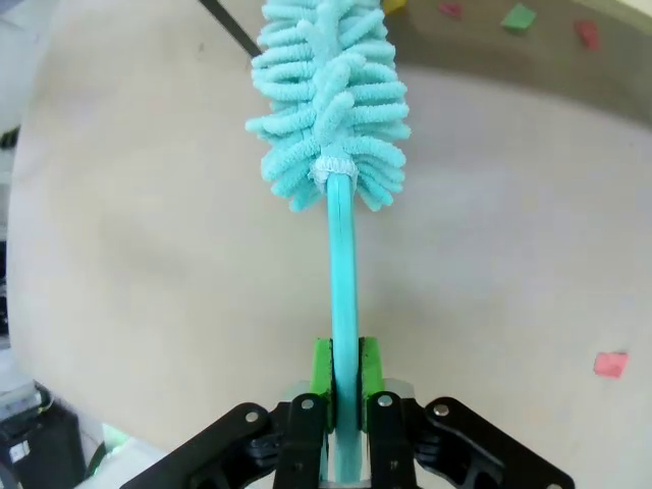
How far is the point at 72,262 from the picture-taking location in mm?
357

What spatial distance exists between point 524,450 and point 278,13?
17.7cm

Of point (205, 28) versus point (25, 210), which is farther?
point (25, 210)

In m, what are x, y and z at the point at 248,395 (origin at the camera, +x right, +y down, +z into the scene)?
(-0.070, 0.132, 0.317)

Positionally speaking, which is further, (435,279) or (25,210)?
(25,210)

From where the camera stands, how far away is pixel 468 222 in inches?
10.65

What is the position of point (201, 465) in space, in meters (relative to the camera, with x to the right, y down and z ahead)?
(-0.032, 0.055, 0.080)

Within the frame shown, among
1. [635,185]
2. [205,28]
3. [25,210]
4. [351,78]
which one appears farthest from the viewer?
[25,210]

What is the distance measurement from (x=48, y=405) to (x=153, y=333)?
1.98 metres

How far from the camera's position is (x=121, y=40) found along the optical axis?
1.085ft

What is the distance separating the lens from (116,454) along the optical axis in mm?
470

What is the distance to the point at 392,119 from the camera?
0.430 feet

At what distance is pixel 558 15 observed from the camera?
0.24 m

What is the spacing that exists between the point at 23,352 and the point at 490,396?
0.60m

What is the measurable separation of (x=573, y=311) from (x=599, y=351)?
51 mm

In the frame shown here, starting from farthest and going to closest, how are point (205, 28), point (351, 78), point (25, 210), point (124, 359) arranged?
point (25, 210)
point (124, 359)
point (205, 28)
point (351, 78)

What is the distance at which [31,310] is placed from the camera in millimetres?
384

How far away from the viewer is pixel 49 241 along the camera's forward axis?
36.7cm

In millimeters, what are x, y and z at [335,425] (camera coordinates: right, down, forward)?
(4, 62, 121)

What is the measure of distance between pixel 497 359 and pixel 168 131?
36.1 centimetres

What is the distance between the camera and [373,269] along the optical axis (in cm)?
28.8

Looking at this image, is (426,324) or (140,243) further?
(140,243)

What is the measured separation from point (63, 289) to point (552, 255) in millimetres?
512
